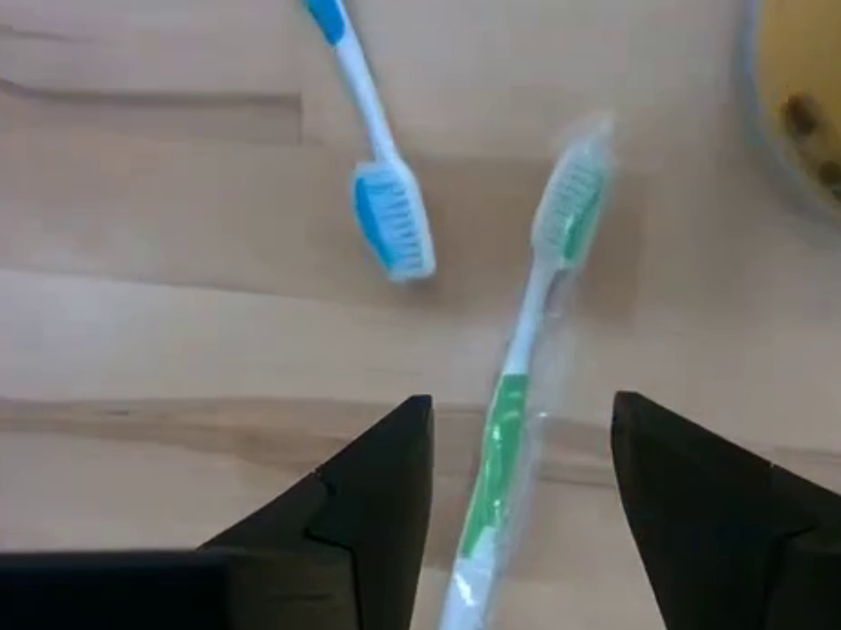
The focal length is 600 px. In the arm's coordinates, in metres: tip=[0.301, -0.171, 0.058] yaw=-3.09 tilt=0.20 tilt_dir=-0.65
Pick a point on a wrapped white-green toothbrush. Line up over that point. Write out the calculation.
Wrapped white-green toothbrush: pixel (509, 422)
Going straight down, the gripper lands at: (550, 336)
Error right in the picture ≈ -0.011 m
Error up in the picture ≈ -0.026 m
Picture right, in the arm's axes = (cos(yaw), sin(yaw)) = (cos(-3.09), sin(-3.09)) = (-0.999, -0.052)
Picture up, in the arm's axes = (-sin(yaw), cos(yaw)) = (0.052, -0.999)
Move = error right · picture right + error up · picture up = -0.011 · (-0.999, -0.052) + (-0.026) · (0.052, -0.999) = (0.010, 0.027) m
Target = tip + move = (0.301, -0.171) + (0.010, 0.027) = (0.311, -0.144) m
Distance to move = √(0.010² + 0.027²) = 0.029 m
Lined up before moving (within 0.02 m)? 0.029 ≥ 0.02, so no
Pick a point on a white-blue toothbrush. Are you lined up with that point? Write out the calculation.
White-blue toothbrush: pixel (375, 174)
Going straight down, the gripper lands at: (550, 336)
Error right in the picture ≈ -0.046 m
Error up in the picture ≈ 0.046 m
Picture right, in the arm's axes = (cos(yaw), sin(yaw)) = (cos(-3.09), sin(-3.09)) = (-0.999, -0.052)
Picture up, in the arm's axes = (-sin(yaw), cos(yaw)) = (0.052, -0.999)
Move = error right · picture right + error up · picture up = -0.046 · (-0.999, -0.052) + 0.046 · (0.052, -0.999) = (0.048, -0.044) m
Target = tip + move = (0.301, -0.171) + (0.048, -0.044) = (0.349, -0.215) m
Distance to move = √(0.048² + (-0.044)²) = 0.065 m
Lined up (within 0.02 m)? 0.065 ≥ 0.02, so no
